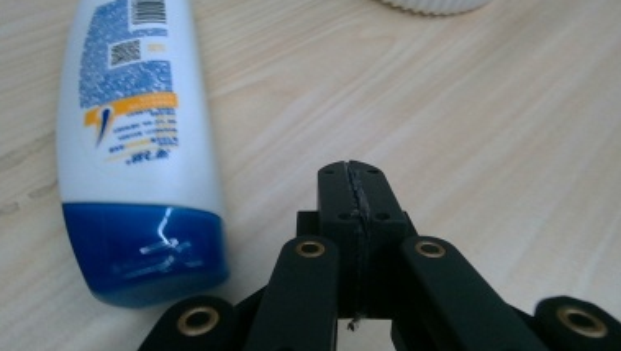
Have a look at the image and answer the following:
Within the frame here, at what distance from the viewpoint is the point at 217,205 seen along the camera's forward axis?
0.434 feet

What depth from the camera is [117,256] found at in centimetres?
11.2

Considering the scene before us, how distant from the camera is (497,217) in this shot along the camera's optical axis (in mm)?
167

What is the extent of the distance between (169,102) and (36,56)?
0.356ft

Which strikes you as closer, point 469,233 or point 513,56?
point 469,233

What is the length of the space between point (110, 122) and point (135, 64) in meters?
0.029

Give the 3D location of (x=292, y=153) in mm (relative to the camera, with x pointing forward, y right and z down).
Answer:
(174, -9, -11)

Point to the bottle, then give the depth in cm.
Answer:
(136, 125), 13.2 cm

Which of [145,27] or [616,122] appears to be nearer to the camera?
[145,27]

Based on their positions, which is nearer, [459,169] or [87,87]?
[87,87]

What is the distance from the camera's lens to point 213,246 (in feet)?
0.400

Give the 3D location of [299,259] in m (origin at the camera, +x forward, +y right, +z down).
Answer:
(0.068, -0.002, 0.016)

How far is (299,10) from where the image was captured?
227 millimetres

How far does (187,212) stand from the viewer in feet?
0.396

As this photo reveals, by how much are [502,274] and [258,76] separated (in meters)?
0.155

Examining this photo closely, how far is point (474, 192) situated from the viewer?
6.76 inches

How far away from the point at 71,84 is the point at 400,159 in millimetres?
150

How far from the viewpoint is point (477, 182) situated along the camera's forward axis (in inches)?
6.87
